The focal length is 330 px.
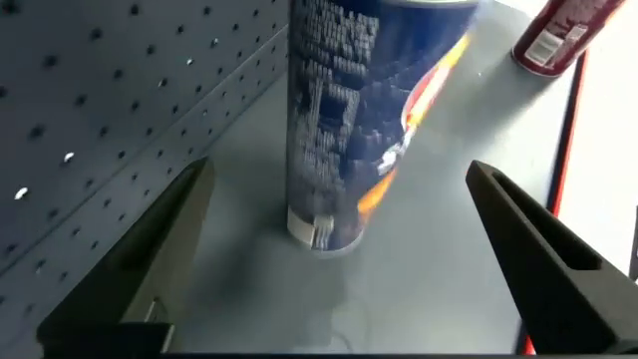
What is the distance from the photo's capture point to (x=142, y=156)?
23.3 cm

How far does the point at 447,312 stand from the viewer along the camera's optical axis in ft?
0.773

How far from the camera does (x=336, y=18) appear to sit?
97mm

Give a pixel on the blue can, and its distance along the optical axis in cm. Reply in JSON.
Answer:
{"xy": [360, 130], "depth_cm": 13.2}

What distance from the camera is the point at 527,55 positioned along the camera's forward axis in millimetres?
379

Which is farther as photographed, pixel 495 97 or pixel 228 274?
pixel 495 97

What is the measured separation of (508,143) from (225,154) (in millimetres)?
276

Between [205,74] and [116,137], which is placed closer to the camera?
[116,137]

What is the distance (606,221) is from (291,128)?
31.1 cm

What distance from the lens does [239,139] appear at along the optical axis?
1.005 feet

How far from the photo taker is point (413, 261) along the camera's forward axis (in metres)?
0.254

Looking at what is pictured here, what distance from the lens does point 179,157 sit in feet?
0.877

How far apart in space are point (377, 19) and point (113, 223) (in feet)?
0.757

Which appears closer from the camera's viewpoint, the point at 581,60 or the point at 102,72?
the point at 102,72

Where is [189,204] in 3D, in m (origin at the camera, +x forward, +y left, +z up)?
(0.105, 0.041, -0.006)

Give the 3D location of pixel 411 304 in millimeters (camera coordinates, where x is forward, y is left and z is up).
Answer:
(237, -68, -86)

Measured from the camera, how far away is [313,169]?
162 mm

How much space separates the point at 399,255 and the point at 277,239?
0.314 feet
